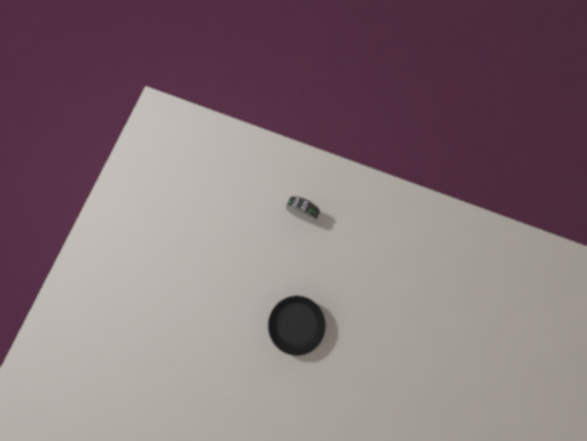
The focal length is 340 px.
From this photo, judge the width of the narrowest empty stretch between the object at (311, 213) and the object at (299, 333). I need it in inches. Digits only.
7.2

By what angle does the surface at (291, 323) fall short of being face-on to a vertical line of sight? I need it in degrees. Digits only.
0

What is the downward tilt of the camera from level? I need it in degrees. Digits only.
79

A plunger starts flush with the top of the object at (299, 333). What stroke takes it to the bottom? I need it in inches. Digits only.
1.4

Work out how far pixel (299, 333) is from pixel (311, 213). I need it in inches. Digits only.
11.7

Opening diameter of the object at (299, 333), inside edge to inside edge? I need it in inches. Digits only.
5.3

